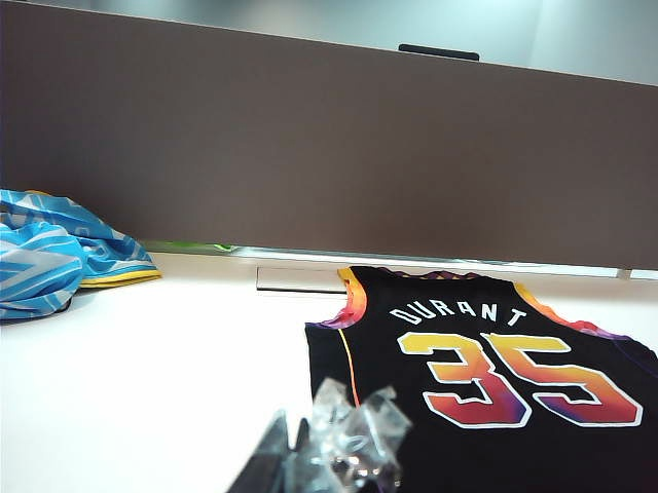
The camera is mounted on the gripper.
### I want to know how far the spot at pixel (489, 470) is from the camera. I need it in meters.
0.366 m.

### Looking at this photo, is the spot at pixel (577, 459) or the spot at pixel (430, 391) farther from where the picture was taken?
The spot at pixel (430, 391).

### How far back from the lens is the spot at pixel (563, 124)? I need it in meters.
0.752 m.

